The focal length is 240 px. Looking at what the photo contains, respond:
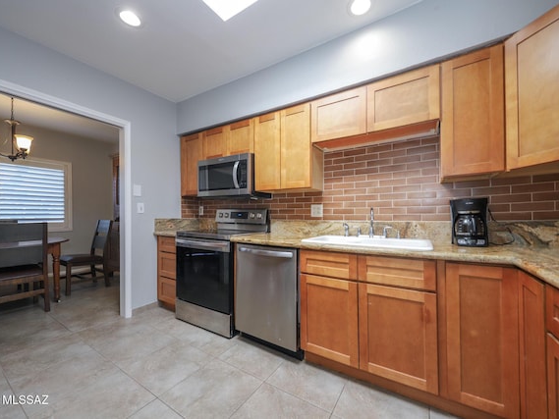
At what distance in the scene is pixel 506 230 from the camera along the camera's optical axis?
1.53m

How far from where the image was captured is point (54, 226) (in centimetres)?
396

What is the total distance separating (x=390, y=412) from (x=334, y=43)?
242 centimetres

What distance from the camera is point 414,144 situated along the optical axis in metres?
1.83

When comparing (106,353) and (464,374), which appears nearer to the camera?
(464,374)

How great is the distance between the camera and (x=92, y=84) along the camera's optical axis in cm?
219

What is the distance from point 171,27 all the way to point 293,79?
98 centimetres

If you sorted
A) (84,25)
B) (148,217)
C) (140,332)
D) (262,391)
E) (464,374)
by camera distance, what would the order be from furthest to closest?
(148,217) > (140,332) > (84,25) > (262,391) > (464,374)

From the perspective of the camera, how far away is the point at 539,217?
1.47 m

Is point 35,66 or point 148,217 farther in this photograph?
point 148,217

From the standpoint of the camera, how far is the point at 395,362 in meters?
1.34

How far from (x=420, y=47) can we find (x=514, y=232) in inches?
51.6

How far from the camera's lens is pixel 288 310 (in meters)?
1.69

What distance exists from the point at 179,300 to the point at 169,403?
114cm

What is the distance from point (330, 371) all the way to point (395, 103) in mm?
1864

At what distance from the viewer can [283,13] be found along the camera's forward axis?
1595 mm

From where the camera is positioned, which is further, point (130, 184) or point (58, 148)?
point (58, 148)

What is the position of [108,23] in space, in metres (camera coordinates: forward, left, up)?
(1.67, 1.22, 1.33)

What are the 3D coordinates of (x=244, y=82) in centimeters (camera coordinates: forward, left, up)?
(234, 35, 126)

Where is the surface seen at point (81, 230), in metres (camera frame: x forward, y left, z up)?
(4.30, 3.65, -0.38)

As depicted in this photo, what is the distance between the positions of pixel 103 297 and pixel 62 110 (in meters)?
2.21

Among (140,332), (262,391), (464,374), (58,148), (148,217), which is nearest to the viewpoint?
(464,374)

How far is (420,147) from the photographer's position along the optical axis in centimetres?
180
